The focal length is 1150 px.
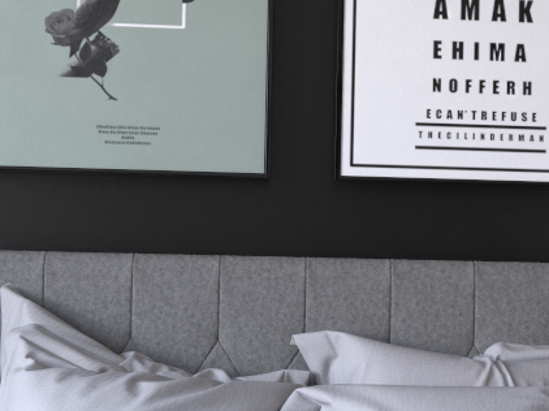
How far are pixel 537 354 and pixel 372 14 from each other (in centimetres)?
105

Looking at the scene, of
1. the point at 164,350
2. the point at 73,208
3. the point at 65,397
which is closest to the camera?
the point at 65,397

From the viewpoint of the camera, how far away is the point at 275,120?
3.28 meters

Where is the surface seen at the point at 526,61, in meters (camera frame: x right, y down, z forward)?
(0.72, -0.41, 3.26)

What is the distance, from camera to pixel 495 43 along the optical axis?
3263mm

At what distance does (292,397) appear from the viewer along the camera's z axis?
2739mm

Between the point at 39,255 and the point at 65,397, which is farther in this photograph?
the point at 39,255

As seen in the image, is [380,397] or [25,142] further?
[25,142]

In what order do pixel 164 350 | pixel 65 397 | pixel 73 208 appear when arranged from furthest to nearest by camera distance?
1. pixel 73 208
2. pixel 164 350
3. pixel 65 397

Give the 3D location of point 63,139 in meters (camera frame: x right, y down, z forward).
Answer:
(-0.58, -0.18, 3.22)

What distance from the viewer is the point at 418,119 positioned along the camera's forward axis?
3.24m

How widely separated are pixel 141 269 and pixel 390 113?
2.69 ft

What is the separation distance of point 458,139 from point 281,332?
0.74 m

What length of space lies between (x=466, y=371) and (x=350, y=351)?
0.99 ft

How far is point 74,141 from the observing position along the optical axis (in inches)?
127

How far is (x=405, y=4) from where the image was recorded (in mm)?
3265

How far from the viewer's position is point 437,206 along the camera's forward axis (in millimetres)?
3276

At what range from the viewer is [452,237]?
10.7ft

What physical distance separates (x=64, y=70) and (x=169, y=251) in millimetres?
573

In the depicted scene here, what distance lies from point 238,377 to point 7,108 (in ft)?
3.23

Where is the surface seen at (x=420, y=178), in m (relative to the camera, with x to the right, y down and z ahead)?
(0.41, -0.07, 3.23)

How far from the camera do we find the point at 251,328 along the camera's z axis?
3.06 metres
